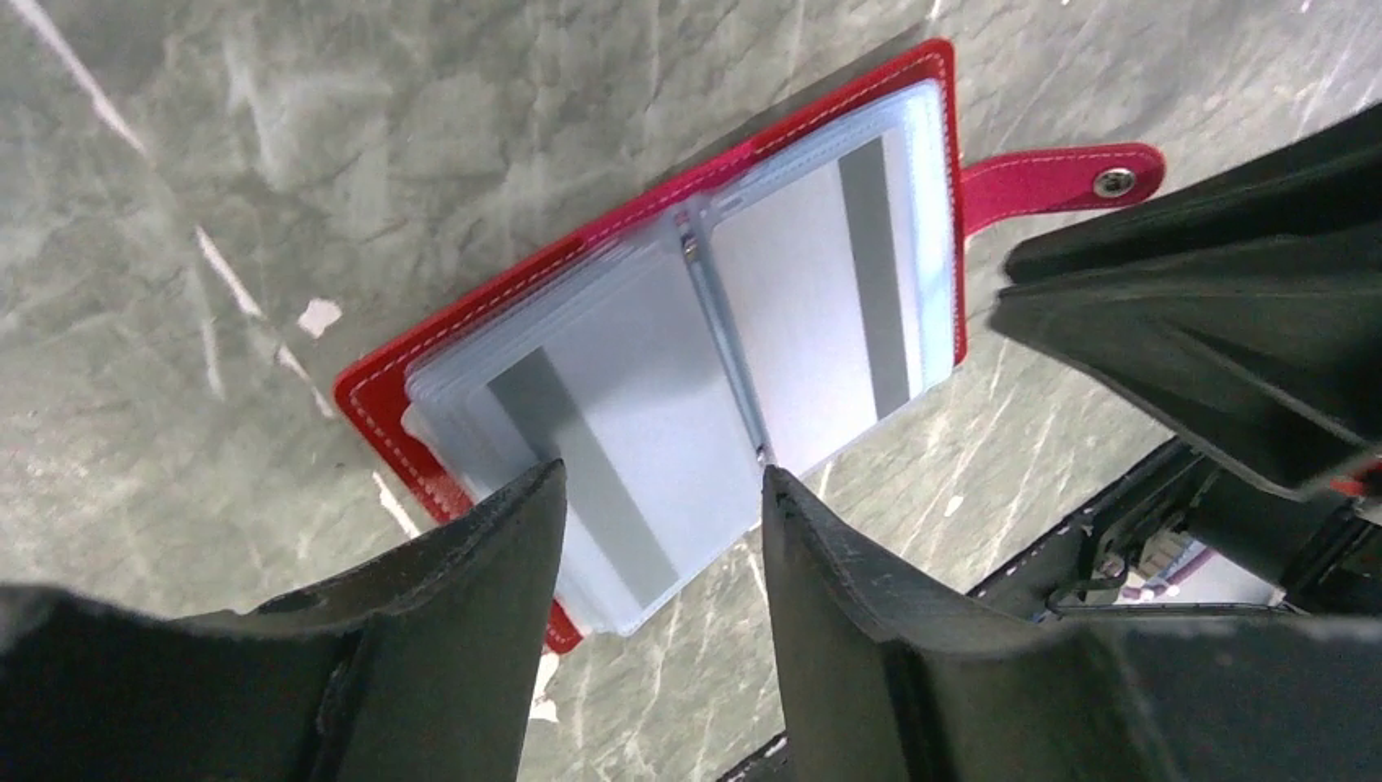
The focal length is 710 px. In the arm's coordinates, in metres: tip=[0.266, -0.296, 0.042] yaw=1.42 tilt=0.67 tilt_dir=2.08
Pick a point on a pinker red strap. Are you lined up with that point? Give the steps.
Pinker red strap: at (1078, 178)
Spot straight below the gripper: (624, 441)
Offset right in the image ≈ 0.145 m
Offset up in the image ≈ 0.046 m
Image right, in the arm's axes = (cos(yaw), sin(yaw)) = (cos(1.42), sin(1.42)) = (0.150, 0.989)
Image up, in the arm's axes = (-sin(yaw), cos(yaw)) = (-0.989, 0.150)
Move = offset right × image right + offset up × image up = 0.145 × (0.150, 0.989) + 0.046 × (-0.989, 0.150) = (-0.024, 0.150) m
Goal = tip + move = (0.266, -0.296) + (-0.024, 0.150) = (0.242, -0.146) m
Length of the move = √((-0.024)² + 0.150²) = 0.152 m
Lined up (within 0.02 m)? 0.152 ≥ 0.02, so no
